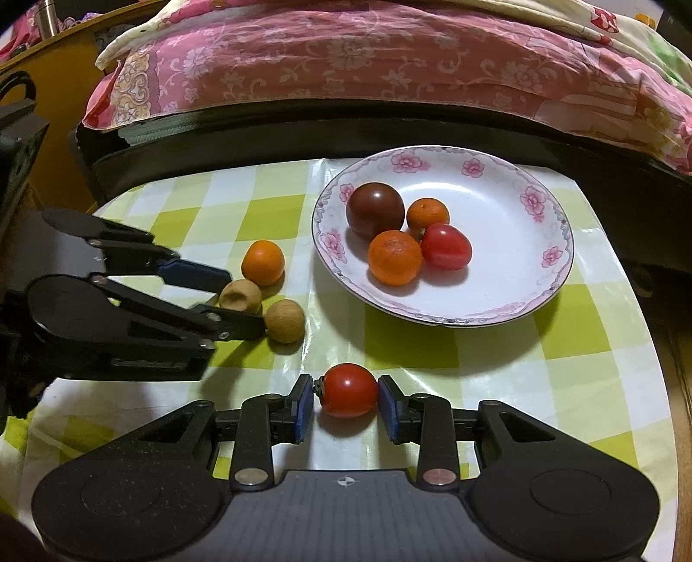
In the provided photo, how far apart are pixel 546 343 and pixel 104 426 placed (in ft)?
0.990

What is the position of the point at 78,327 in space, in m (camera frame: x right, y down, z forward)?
(-0.099, 0.008, 0.086)

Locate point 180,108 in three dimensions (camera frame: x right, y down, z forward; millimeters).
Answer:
(-193, -226, 281)

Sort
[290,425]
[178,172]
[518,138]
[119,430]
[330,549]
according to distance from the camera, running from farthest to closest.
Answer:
[178,172] > [518,138] > [119,430] > [290,425] > [330,549]

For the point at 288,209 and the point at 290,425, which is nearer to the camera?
the point at 290,425

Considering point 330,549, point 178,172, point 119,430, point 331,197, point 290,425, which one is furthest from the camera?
point 178,172

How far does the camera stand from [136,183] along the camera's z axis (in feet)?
1.132

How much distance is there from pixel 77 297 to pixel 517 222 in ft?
0.908

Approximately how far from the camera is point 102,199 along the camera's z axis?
1.201ft

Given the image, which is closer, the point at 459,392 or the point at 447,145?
the point at 459,392

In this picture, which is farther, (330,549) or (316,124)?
(316,124)

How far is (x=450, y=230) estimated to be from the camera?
19.1cm

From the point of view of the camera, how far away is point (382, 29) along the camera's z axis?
21.0 cm

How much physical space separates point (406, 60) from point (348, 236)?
0.600 feet

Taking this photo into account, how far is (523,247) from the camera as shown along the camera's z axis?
0.205 metres

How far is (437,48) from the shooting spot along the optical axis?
213 mm

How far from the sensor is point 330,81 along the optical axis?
253 millimetres

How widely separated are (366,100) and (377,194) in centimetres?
13.9

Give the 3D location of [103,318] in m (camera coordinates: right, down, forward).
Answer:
(-0.094, 0.005, 0.097)

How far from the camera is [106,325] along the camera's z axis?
0.095 metres

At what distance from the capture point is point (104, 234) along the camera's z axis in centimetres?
14.6

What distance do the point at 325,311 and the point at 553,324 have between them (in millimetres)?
151

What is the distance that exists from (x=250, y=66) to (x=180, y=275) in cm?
22.4
